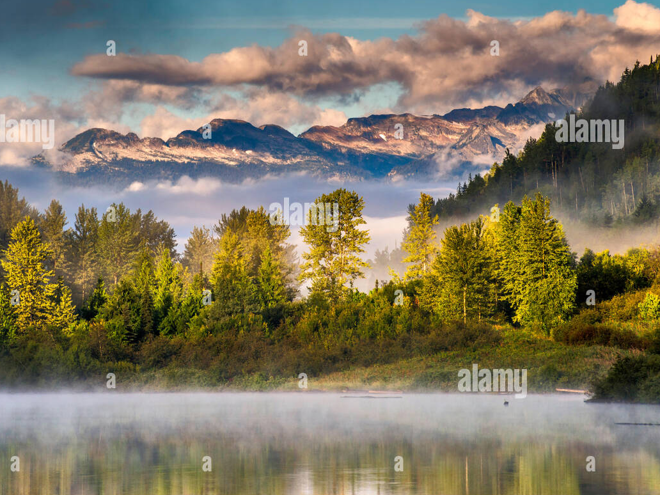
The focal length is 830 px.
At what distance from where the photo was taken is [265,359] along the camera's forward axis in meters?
61.0

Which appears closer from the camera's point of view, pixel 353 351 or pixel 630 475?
pixel 630 475

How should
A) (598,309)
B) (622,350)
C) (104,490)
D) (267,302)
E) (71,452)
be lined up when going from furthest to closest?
(267,302) > (598,309) > (622,350) > (71,452) > (104,490)

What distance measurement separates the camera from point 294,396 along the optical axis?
5311 cm

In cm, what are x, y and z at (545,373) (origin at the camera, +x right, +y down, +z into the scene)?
(1291, 756, 5036)

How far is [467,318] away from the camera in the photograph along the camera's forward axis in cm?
6488

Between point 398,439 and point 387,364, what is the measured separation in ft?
103

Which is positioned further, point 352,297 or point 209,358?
point 352,297

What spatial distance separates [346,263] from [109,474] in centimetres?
5634

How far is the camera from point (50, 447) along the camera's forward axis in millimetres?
26670

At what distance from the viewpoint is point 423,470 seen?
2121 cm

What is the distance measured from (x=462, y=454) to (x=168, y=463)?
8.31m

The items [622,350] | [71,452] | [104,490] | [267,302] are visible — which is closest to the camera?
[104,490]

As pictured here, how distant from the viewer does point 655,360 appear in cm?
4069

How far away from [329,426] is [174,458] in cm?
961

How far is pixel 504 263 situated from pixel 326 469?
155 feet

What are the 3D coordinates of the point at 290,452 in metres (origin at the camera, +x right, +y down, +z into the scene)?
(-1.17, 6.11, 24.84)

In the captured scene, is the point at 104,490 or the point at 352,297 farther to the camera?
the point at 352,297

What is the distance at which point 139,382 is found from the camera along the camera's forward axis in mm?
60061

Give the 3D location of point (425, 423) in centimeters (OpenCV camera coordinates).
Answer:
(383, 704, 3357)

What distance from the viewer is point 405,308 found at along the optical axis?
215ft

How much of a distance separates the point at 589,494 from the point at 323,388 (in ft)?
132

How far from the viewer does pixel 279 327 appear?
68.5 m
